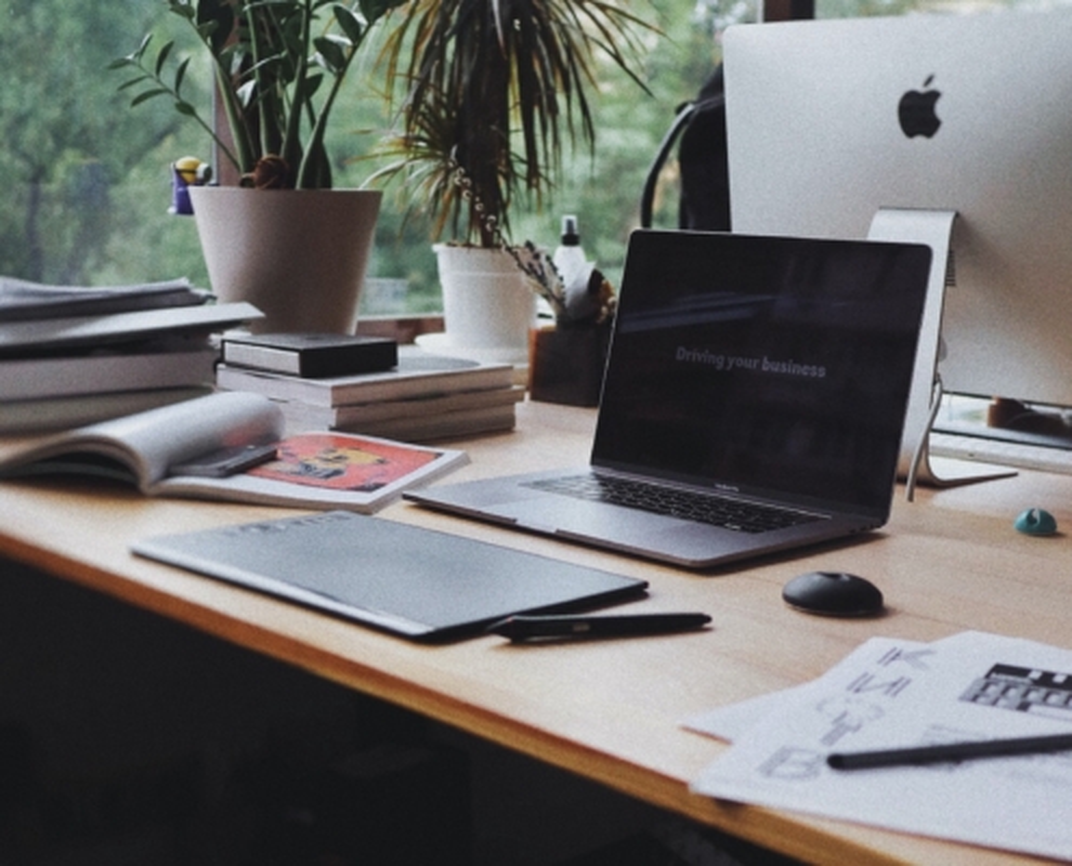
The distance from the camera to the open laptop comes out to 1.84 m.
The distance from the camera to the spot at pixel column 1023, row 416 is 2.22 m.
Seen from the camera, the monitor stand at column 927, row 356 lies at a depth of 1.96 m.
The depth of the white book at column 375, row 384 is 2.03 m.
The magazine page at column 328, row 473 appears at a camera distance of 1.85 m.
